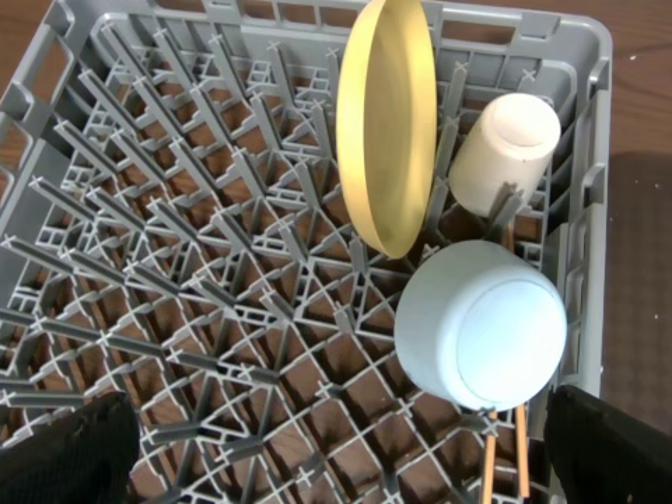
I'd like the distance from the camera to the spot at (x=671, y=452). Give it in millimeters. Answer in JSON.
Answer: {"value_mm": 65}
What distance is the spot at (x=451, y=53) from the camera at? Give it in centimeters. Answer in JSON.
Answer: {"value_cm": 42.0}
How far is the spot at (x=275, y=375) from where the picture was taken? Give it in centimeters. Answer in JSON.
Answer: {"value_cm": 36.8}
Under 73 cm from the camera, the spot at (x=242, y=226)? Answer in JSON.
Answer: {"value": true}
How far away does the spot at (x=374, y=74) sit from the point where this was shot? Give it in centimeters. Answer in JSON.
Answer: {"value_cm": 32.2}
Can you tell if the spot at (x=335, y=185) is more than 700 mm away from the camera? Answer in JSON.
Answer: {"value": false}
